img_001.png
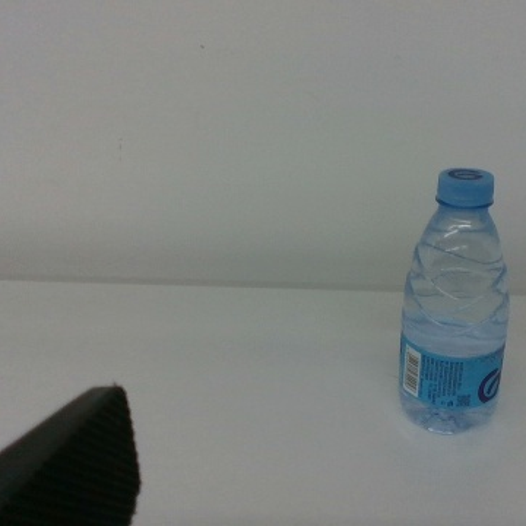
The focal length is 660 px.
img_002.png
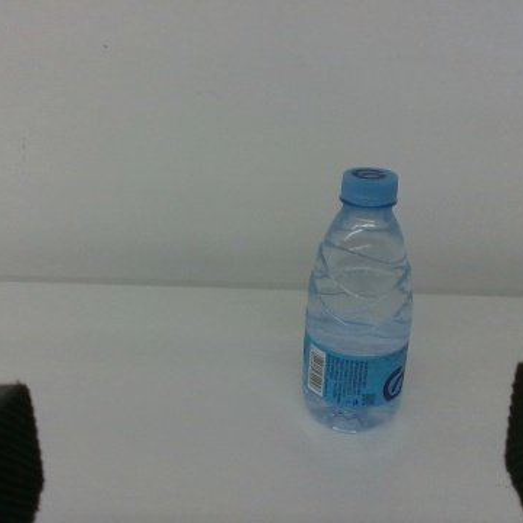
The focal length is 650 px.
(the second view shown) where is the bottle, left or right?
right
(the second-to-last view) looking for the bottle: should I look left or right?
right
